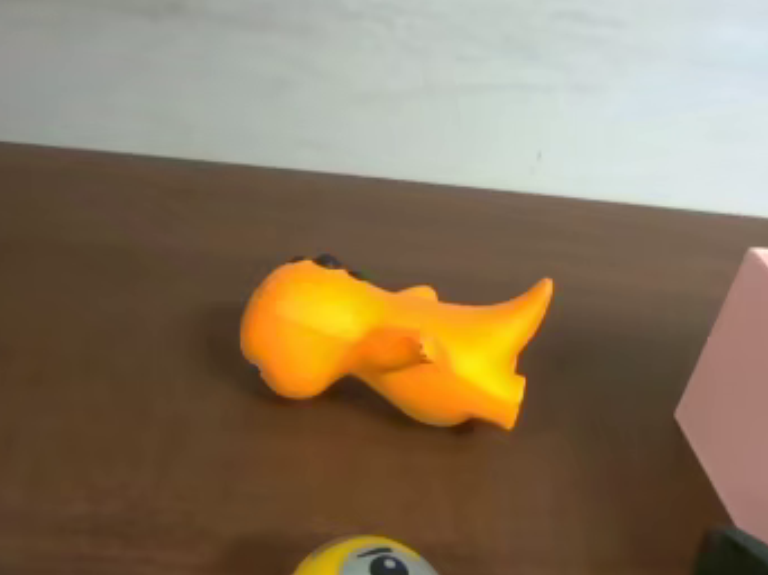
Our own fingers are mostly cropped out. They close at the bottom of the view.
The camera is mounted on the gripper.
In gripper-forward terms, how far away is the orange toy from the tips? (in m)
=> 0.212 m
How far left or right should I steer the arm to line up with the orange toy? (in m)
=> 0.035 m right
